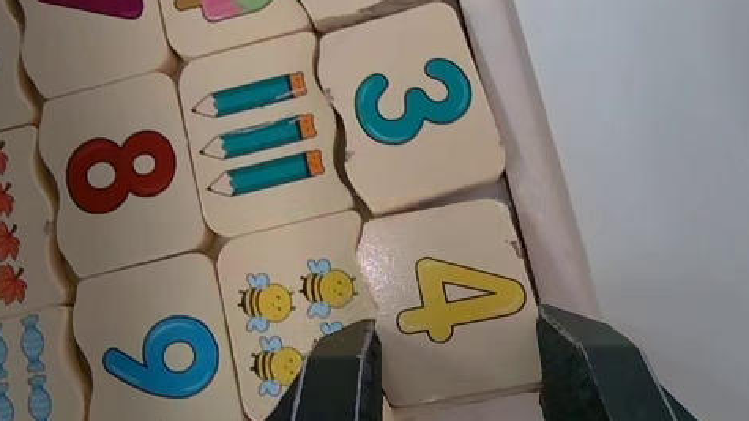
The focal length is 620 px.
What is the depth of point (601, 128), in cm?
11.3
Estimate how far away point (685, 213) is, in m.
0.11
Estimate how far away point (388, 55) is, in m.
0.11
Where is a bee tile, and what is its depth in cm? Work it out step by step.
Pixel: (283, 322)
Endpoints: (229, 331), (373, 304)
Span in pixels = sqrt((373 - 229)**2 + (331 - 304)**2) = 147 px
True span ~ 2.7 cm
Distance from the camera = focal length * true span / span in pixels = 620 * 2.7 / 147 = 11.4 cm
